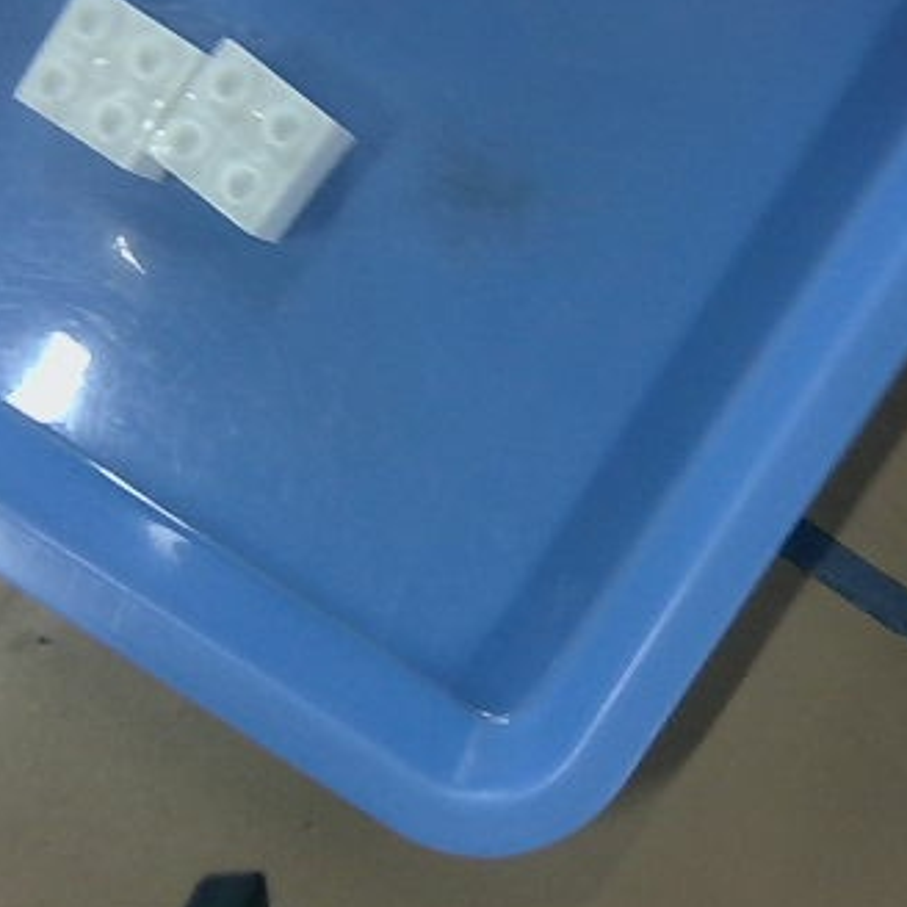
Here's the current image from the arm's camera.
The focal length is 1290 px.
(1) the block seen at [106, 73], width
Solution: 0.032 metres
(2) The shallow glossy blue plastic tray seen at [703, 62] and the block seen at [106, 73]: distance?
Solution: 0.137 metres
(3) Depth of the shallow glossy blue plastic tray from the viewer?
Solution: 0.300 metres
